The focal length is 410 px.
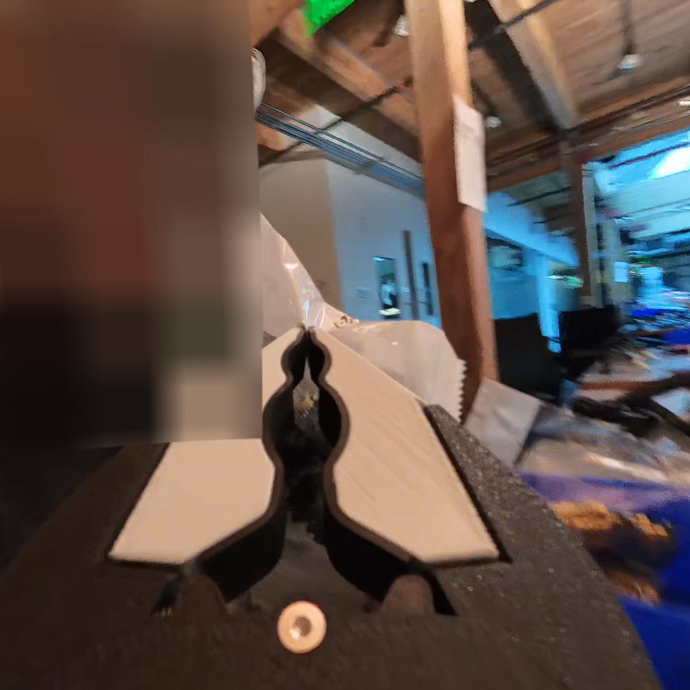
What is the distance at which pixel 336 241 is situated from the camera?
175.00 inches

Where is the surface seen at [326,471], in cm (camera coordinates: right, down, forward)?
(-0.4, 2.5, 7.8)

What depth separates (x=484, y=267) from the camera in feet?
6.170

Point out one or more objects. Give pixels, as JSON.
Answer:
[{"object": "clear plastic bag", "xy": [380, 346]}]

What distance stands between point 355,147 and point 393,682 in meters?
4.908

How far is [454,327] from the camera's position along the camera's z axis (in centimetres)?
183.9

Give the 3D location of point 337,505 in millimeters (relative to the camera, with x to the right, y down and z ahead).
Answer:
(-2, 29, 71)

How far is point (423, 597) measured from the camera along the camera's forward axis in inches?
2.27

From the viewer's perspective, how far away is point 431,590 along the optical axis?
2.36 inches

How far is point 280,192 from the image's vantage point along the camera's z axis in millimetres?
4599

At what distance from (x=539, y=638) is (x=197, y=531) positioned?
0.052 meters

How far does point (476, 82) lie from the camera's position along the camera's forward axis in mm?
4508

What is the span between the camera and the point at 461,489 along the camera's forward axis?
0.076 m
